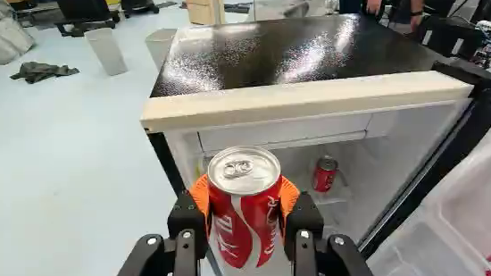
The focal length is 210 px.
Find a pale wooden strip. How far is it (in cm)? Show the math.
Pixel: (385, 91)
Edges: (142, 116), (463, 82)
Span in the image = √((463 - 142)² + (116 - 82)²) = 323 px
True span ≈ 42.6 cm
Distance = focal length × true span / span in the image = 210 × 42.6 / 323 = 27.7 cm
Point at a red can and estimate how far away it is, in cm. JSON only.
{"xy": [244, 173], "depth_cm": 17.9}
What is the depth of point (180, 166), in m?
0.338
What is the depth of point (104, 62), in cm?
212.3
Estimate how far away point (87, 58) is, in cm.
262.4
